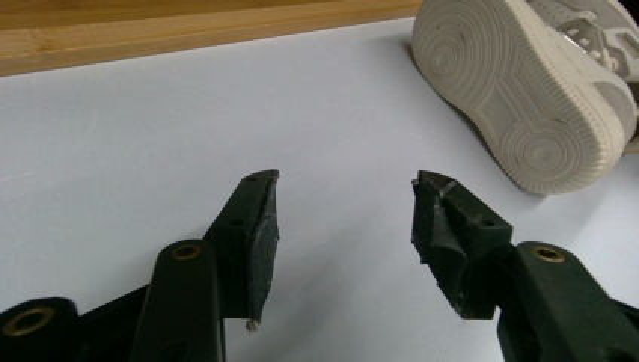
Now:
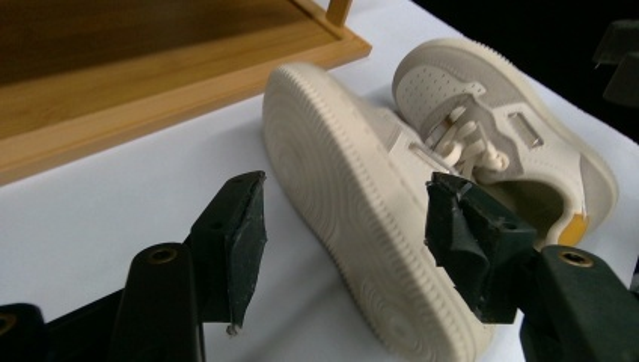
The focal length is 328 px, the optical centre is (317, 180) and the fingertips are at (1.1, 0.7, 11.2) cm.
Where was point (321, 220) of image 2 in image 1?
[472, 90]
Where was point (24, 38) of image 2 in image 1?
out of view
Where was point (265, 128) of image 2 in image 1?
[418, 32]
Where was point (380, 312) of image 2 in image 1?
[523, 151]
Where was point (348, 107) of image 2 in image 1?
out of view
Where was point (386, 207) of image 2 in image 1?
[549, 59]
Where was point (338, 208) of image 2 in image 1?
[498, 71]
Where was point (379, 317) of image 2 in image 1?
[519, 157]
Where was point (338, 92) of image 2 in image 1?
out of view
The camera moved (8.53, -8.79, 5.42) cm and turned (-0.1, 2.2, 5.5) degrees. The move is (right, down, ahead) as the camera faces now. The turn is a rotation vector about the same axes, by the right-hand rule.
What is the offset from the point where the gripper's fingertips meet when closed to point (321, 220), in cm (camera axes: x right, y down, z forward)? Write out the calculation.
In image 1: (472, 90)
Lens distortion: small
With the camera's turn undone = (472, 90) rotated by (0.1, -2.2, -5.5) degrees = (448, 77)
Parallax in y = 77 - 220 = -143 px
Pixels from centre = 77 - 180 = -103 px
Depth = (focal length * move down - pixels from centre * move ahead) / parallax = (328 * (-8.79) - (-103) * 5.42) / (-143) = (-2883.12 - (-558.26)) / (-143) = -2324.86 / (-143) = 16.3 cm
Right of the camera = (x - centre x) * depth / focal length = (321 - 317) * 16.3 / 328 = 0.2 cm
Down from the camera = (y - centre y) * depth / focal length = (220 - 180) * 16.3 / 328 = 2.0 cm
Offset = (right, down, depth) - fingertips = (0.2, 2.0, 16.3) - (1.1, 0.7, 11.2) = (-0.9, 1.3, 5.1) cm
Between the fingers? no
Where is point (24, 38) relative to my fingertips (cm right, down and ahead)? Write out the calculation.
In image 1: out of view, so can't triangulate
Depth ~ 20.7 cm
Right of the camera ~ -18.7 cm
Down from the camera ~ -9.0 cm
Offset = (right, down, depth) - fingertips = (-18.7, -9.0, 20.7) - (1.1, 0.7, 11.2) = (-19.8, -9.7, 9.5) cm
Between the fingers? no
